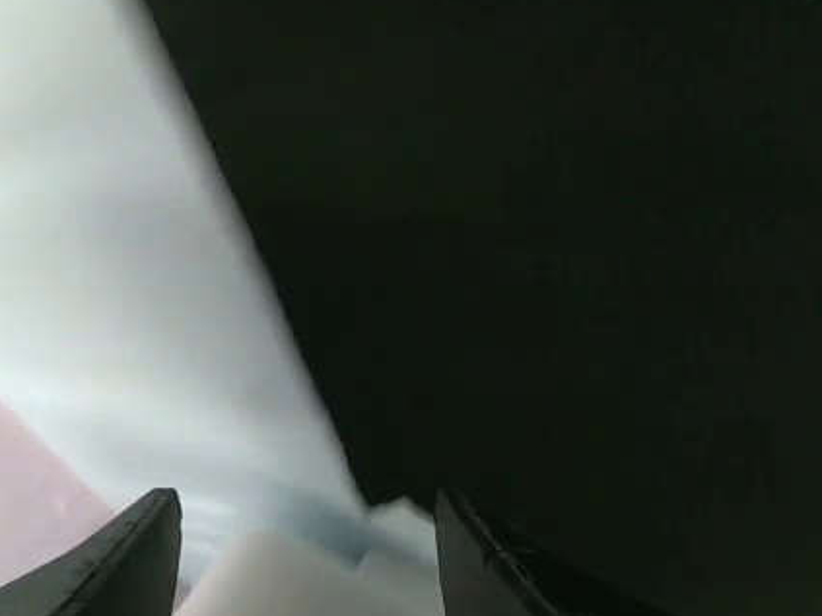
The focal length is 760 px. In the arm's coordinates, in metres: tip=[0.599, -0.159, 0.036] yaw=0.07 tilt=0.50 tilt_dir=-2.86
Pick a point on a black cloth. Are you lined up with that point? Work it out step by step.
Black cloth: at (583, 201)
Where the gripper would land: (356, 412)
Error right in the picture ≈ 0.029 m
Error up in the picture ≈ 0.065 m
Picture right, in the arm's axes = (cos(yaw), sin(yaw)) = (cos(0.07), sin(0.07)) = (0.998, 0.070)
Picture up, in the arm's axes = (-sin(yaw), cos(yaw)) = (-0.070, 0.998)
Move = error right × picture right + error up × picture up = 0.029 × (0.998, 0.070) + 0.065 × (-0.070, 0.998) = (0.024, 0.067) m
Goal = tip + move = (0.599, -0.159) + (0.024, 0.067) = (0.623, -0.092) m
Length of the move = √(0.024² + 0.067²) = 0.071 m
Lined up (within 0.02 m)? 0.071 ≥ 0.02, so no
